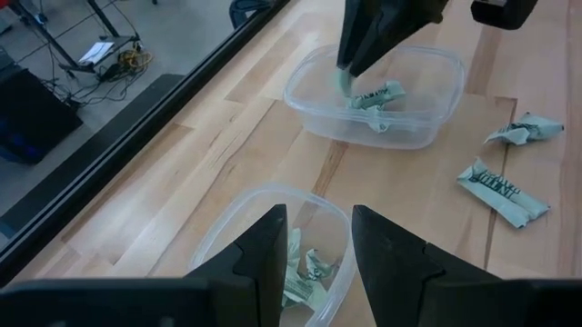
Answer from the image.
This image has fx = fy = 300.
point (141, 207) vs point (125, 122), which is further away
Answer: point (125, 122)
How far does point (485, 13) lie from the point of view of this shot?
Answer: approx. 0.211m
Does point (180, 226) appear deeper in the image than point (157, 95)? True or false?
Answer: false
Tell me how far into the scene point (203, 132) sits, measured from the camera.
Answer: approx. 0.343m
What's the length of the vector from point (157, 95) to point (485, 13)?
Answer: approx. 2.316m
Find the distance between point (203, 132) and point (364, 151).
Answer: approx. 0.188m
Tell me the distance between point (180, 226) and point (125, 122).
Answer: approx. 2.140m
